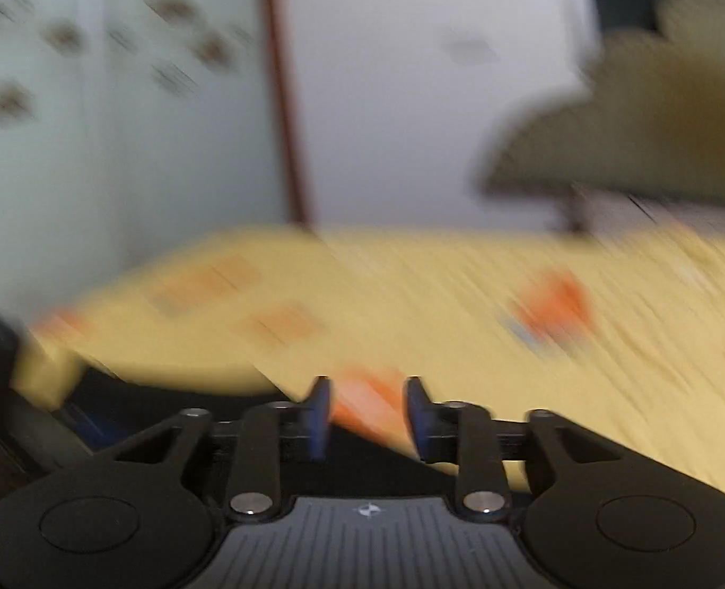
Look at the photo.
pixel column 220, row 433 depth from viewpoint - 8.5 cm
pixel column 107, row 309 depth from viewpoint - 65.4 cm
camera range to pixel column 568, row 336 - 38.9 cm
